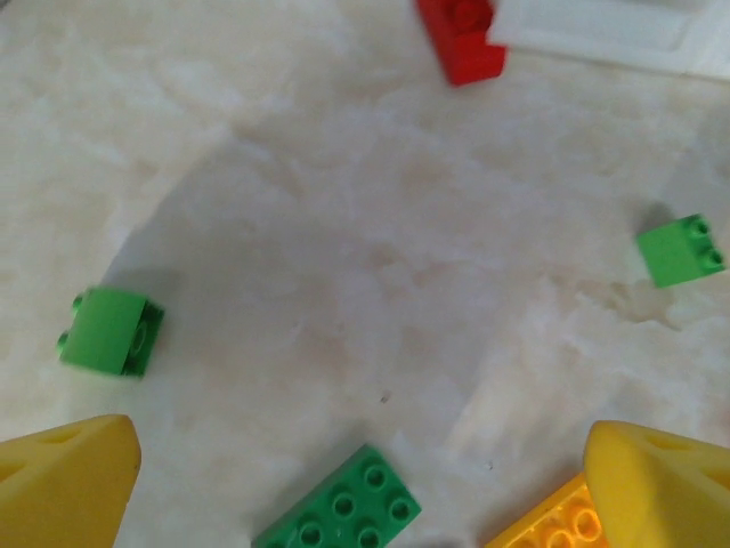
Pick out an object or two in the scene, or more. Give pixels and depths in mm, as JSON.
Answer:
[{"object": "green brick", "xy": [337, 509], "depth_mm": 176}]

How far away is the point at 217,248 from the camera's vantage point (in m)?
0.210

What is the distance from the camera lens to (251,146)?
0.739ft

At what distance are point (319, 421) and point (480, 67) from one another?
203mm

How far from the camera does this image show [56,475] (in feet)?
0.232

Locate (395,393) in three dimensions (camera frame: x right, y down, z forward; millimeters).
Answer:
(18, 54, 209)

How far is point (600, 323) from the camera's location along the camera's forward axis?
23.6cm

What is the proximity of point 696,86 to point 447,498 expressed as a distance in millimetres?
300

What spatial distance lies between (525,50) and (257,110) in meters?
0.167

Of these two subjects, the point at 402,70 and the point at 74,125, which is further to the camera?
the point at 402,70

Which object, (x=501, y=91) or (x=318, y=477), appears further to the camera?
(x=501, y=91)

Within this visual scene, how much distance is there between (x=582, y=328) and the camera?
9.20 inches

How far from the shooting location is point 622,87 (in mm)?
277

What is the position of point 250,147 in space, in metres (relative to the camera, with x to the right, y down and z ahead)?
(-0.054, -0.065, 0.225)

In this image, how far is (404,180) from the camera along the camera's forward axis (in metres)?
0.236

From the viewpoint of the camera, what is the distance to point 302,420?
199 mm

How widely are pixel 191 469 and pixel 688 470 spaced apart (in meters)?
0.176

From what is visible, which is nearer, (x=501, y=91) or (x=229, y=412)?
(x=229, y=412)
